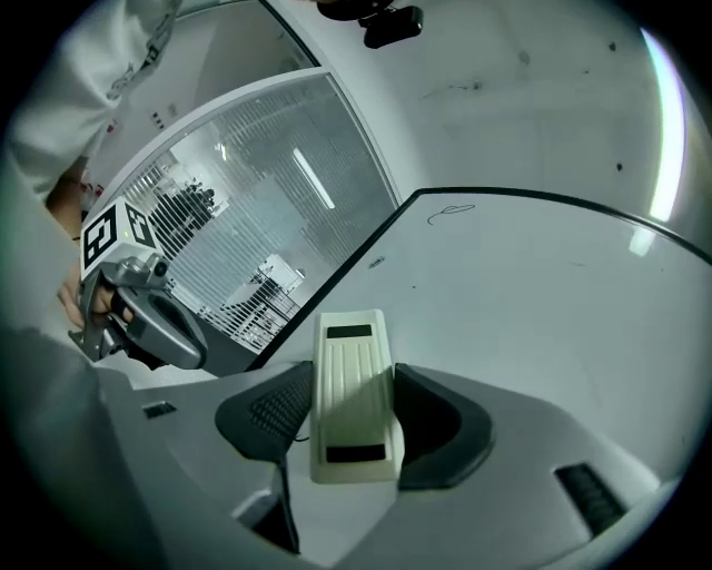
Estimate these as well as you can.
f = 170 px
**Where in the image do you see an eraser, and how far from the camera (in cm)?**
x=353, y=390, 9.0 centimeters

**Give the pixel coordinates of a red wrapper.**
I can't find the red wrapper in this picture.

